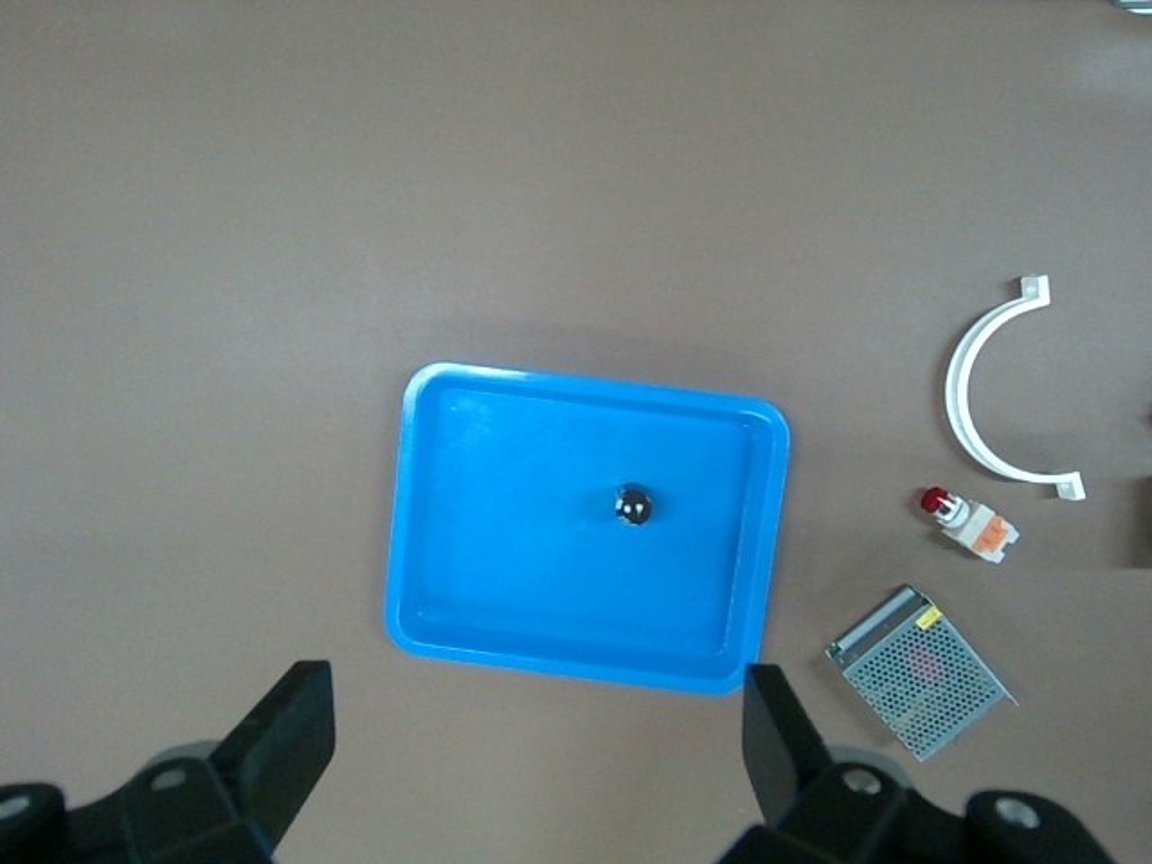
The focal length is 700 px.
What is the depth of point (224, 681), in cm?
66.0
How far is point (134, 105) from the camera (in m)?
0.618
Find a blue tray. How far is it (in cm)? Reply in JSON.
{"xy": [517, 567], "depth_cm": 64.3}
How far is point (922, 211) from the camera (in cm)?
60.6
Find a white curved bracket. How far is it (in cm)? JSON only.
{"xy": [1034, 287], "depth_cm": 58.9}
